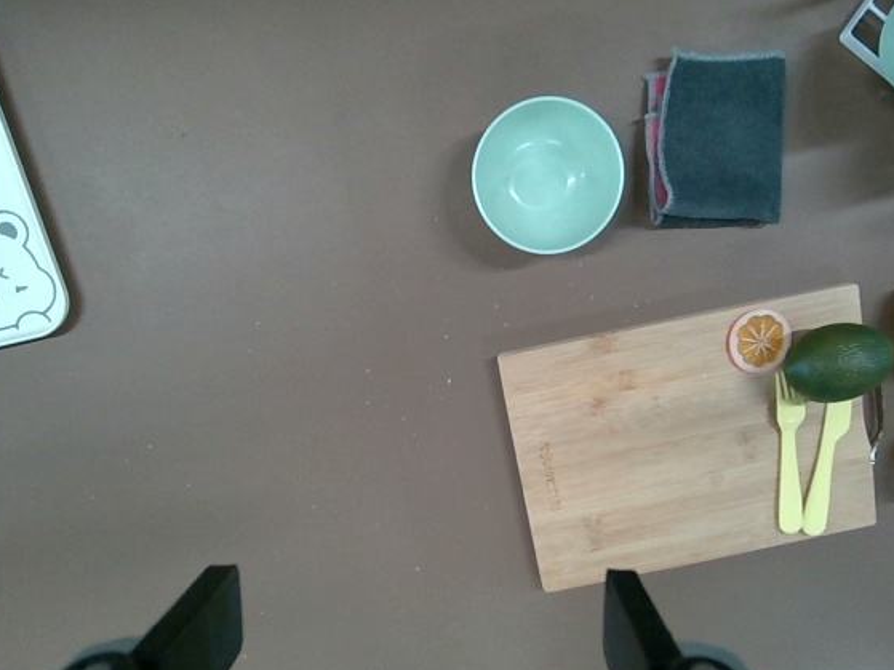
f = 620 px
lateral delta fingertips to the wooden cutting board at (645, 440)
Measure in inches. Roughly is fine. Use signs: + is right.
7

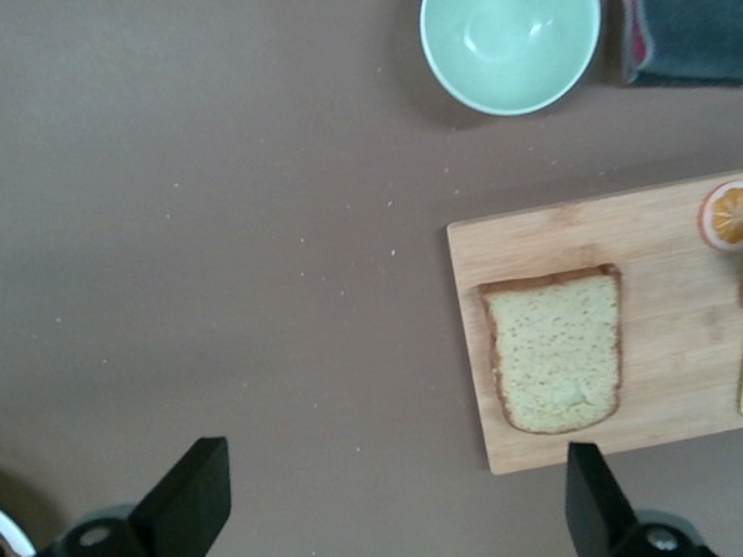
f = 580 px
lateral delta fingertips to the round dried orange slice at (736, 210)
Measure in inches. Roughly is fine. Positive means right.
10

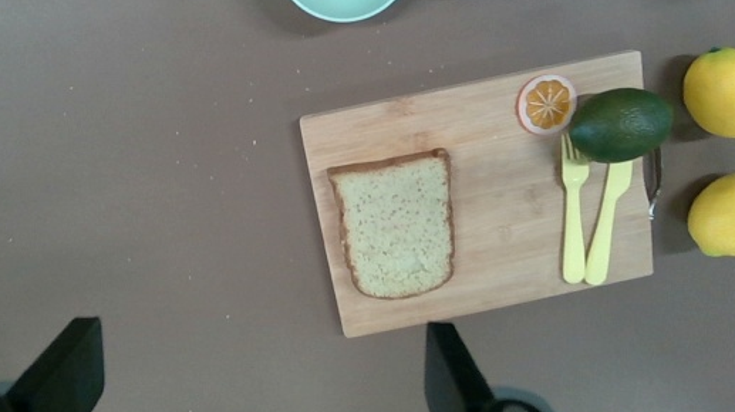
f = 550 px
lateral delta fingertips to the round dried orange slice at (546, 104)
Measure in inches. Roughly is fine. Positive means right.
9

